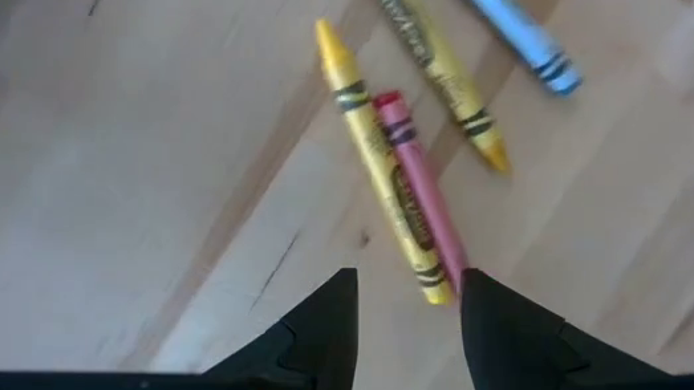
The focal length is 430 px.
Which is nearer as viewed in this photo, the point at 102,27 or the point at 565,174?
the point at 102,27

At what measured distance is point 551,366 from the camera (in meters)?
0.058

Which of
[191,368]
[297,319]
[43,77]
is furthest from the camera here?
[191,368]

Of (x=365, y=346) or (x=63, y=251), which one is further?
(x=365, y=346)

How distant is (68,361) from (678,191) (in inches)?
8.55

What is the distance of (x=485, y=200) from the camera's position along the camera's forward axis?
0.463 feet

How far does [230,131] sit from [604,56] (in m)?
0.123

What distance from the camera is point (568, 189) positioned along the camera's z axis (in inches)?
5.81

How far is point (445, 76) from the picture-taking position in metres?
0.125

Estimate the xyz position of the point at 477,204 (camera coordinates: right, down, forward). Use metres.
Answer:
(0.043, 0.003, 0.141)

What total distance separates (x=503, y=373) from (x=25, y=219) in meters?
0.120

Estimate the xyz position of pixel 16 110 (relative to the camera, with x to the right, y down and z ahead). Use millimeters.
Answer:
(-79, -20, 109)

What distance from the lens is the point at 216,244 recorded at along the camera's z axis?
12.5 cm

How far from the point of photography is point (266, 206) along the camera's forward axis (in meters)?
0.126

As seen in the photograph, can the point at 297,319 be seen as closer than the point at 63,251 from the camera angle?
Yes

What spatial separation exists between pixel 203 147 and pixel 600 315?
159 millimetres

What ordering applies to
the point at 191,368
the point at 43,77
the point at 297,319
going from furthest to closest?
the point at 191,368 → the point at 43,77 → the point at 297,319

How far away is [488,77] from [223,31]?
3.08 inches

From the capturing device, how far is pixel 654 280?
0.544 ft

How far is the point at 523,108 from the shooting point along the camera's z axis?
0.137m

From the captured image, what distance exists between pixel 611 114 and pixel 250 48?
12.2 centimetres

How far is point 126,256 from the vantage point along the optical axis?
0.397ft

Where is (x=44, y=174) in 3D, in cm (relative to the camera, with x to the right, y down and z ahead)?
(-7.6, -0.5, 11.3)
